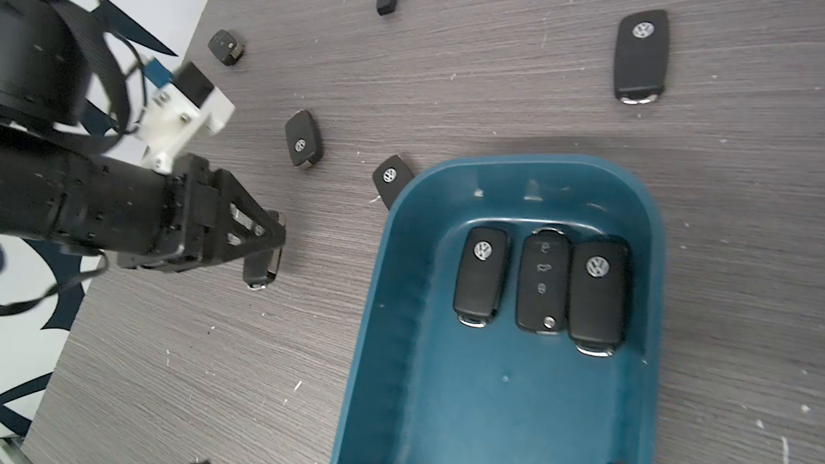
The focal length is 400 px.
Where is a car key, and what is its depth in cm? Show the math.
Position in the image: (541, 286)
Endpoints: (541, 332), (545, 230)
Span in pixels = √((545 - 541)² + (332 - 230)²) = 102 px
Physical span ≈ 6.5 cm
Depth = focal length × physical span / span in pixels = 400 × 6.5 / 102 = 25.5 cm
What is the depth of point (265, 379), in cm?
37.9
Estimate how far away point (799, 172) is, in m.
0.241
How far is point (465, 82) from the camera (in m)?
0.376
